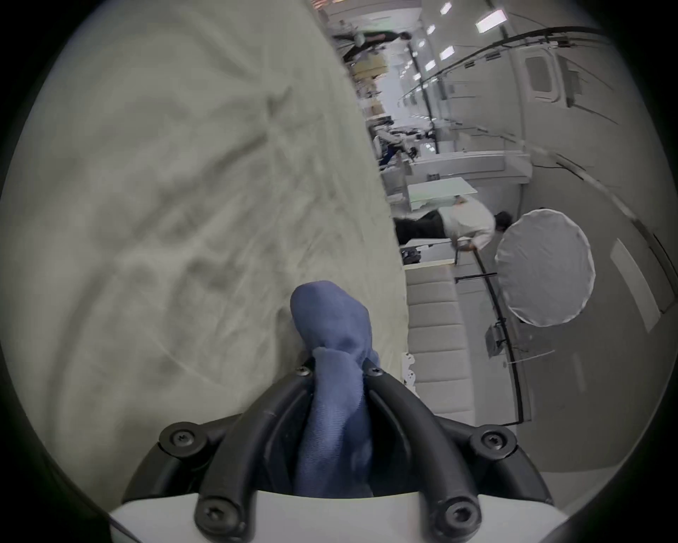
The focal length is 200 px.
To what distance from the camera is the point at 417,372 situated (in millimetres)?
897

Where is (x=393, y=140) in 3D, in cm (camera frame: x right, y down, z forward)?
(108.7, -265.6, 339.7)

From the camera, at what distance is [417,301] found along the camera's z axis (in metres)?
1.184

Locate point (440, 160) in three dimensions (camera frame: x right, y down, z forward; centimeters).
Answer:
(288.2, -318.9, 468.1)

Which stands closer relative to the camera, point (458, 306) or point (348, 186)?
point (348, 186)

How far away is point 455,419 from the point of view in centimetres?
66.4

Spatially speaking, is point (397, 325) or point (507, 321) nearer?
point (397, 325)

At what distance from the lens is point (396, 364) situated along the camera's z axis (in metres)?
0.638

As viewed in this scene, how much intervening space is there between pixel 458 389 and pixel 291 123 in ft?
3.679

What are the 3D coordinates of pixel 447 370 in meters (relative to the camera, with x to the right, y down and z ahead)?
(0.546, 0.494, 0.842)

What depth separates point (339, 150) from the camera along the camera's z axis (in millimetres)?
307

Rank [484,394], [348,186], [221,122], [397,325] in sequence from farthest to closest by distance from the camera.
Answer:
[484,394]
[397,325]
[348,186]
[221,122]

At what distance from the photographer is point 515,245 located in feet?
3.622

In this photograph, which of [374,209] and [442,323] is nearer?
[374,209]

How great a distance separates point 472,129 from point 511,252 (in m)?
7.260

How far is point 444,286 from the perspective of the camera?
118.1cm

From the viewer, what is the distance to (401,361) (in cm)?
78.2

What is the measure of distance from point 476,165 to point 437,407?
6501mm

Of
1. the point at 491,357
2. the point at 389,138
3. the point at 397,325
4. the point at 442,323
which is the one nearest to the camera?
the point at 397,325

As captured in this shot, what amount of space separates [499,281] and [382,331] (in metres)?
1.394

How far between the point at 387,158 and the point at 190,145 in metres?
5.126

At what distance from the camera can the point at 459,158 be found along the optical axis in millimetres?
4503

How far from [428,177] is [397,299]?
18.853 ft
